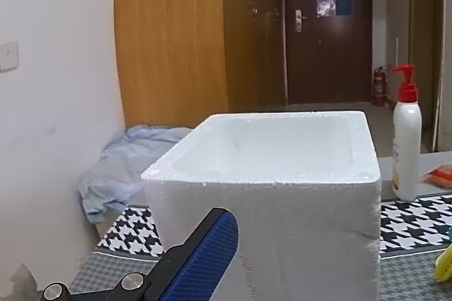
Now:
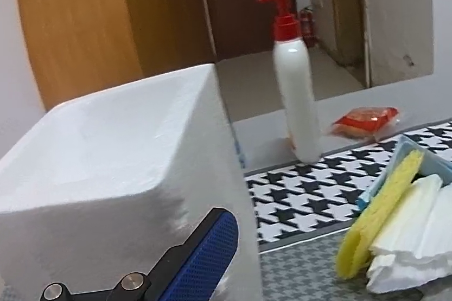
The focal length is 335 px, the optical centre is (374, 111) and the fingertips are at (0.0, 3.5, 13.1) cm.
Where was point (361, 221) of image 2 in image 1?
out of view
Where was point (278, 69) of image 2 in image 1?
[396, 123]
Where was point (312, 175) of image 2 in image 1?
[409, 211]
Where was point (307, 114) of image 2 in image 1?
[414, 163]
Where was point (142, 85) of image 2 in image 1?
[299, 116]
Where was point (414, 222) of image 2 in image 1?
out of view
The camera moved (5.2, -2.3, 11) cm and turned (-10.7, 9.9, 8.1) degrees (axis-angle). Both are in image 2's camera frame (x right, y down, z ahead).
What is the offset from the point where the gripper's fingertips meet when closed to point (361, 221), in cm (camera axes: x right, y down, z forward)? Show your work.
In image 1: out of view, so can't triangulate
Estimated depth ≈ 21.4 cm
Right of the camera ≈ -0.9 cm
Down from the camera ≈ 7.3 cm
From the fingertips = (right, down, depth) − fingertips = (-0.9, 7.3, 21.4) − (0.0, 3.5, 13.1) = (-0.9, 3.8, 8.3) cm
Would the fingertips close on that exact spot? no
